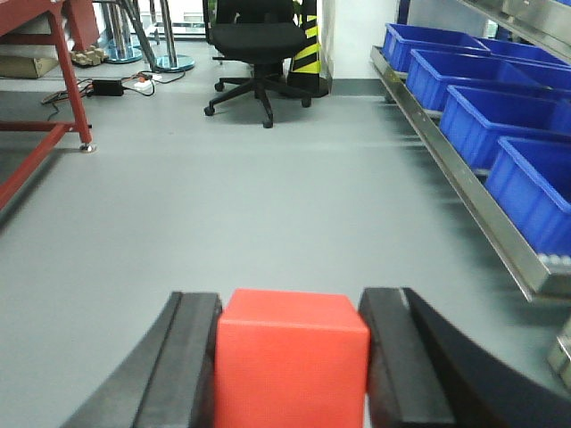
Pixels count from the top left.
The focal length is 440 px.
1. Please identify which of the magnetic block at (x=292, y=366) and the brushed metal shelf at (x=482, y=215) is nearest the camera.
magnetic block
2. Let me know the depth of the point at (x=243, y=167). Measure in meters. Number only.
2.108
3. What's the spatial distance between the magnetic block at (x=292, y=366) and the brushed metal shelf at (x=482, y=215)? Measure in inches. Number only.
53.0
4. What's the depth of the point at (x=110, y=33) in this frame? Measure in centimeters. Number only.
355.2
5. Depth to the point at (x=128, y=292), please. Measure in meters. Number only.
1.445
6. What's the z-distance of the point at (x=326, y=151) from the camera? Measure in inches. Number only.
88.6
